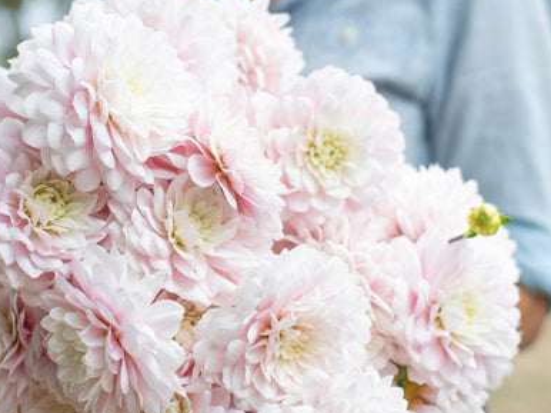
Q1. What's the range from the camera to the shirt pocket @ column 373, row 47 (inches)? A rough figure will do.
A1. 50 inches

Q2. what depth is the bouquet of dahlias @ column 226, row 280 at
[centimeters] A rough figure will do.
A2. 92 centimeters

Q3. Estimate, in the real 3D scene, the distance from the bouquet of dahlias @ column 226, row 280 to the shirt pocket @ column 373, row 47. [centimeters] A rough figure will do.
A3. 41 centimeters

